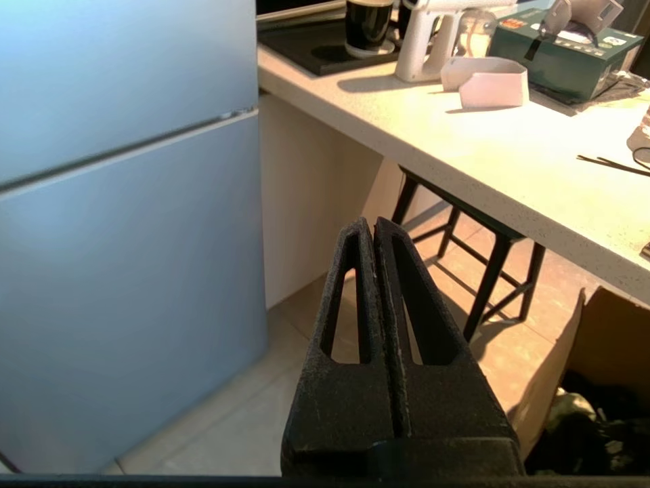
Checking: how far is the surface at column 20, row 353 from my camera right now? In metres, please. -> About 0.730 metres from the camera.
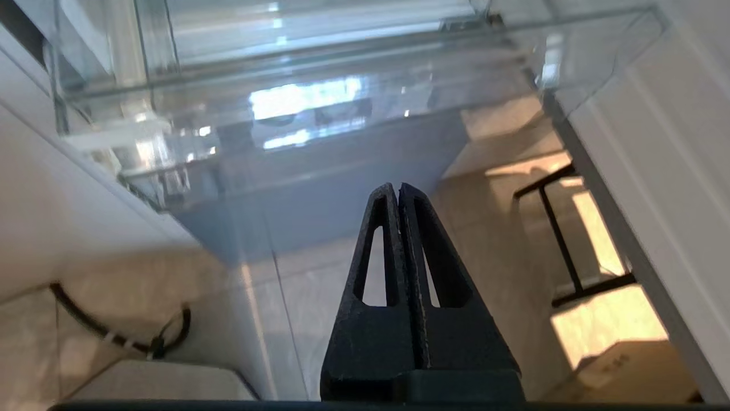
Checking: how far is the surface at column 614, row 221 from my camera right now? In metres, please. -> About 0.436 metres from the camera.
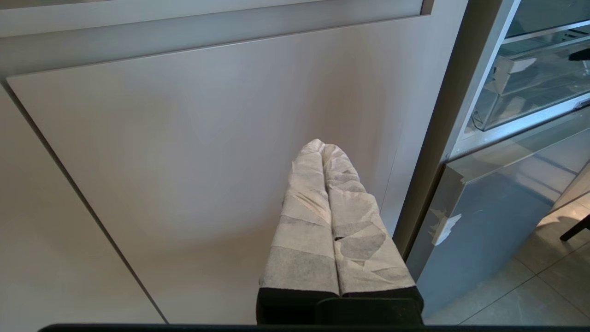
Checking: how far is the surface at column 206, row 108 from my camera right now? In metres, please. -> About 0.334 metres from the camera.
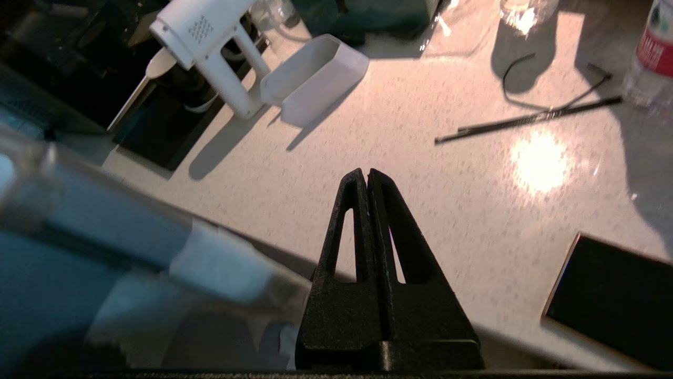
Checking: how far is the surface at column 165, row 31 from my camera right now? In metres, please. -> About 0.481 metres from the camera.
